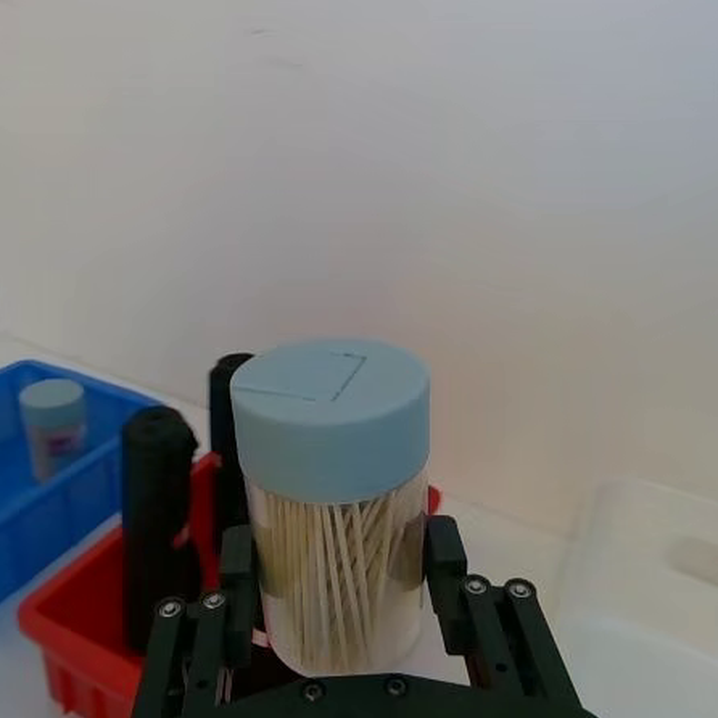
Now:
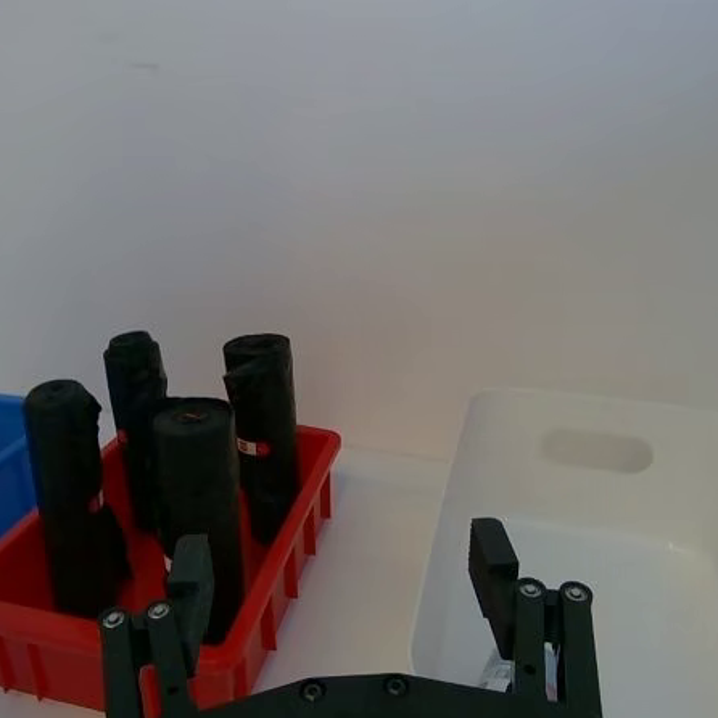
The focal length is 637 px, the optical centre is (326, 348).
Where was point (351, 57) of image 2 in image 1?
[520, 82]
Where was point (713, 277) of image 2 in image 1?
out of view
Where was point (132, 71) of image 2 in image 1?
[279, 71]
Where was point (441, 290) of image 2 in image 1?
[578, 352]
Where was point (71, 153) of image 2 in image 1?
[205, 147]
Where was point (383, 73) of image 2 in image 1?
[555, 105]
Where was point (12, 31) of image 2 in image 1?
[164, 16]
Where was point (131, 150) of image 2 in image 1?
[265, 152]
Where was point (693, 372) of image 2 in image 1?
out of view
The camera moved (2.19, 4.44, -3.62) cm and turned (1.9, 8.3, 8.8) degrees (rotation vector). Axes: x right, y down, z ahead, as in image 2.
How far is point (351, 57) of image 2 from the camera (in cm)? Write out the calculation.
In image 1: (520, 82)
Lens distortion: small
With the camera's turn undone = (520, 82) rotated by (-1.9, -8.3, -8.8) degrees = (382, 95)
Shift in y = 95 - 57 = 38 px
Pixels from centre = 95 - 348 = -253 px
Depth = (focal length × move down - pixels from centre × move ahead) / shift = (637 × 4.44 - (-253) × (-3.62)) / 38 = (2828.28 - 915.86) / 38 = 1912.42 / 38 = 50.3 cm
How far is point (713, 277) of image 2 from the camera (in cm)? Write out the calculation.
In image 1: out of view, so can't triangulate
Estimated depth ≈ 47.8 cm
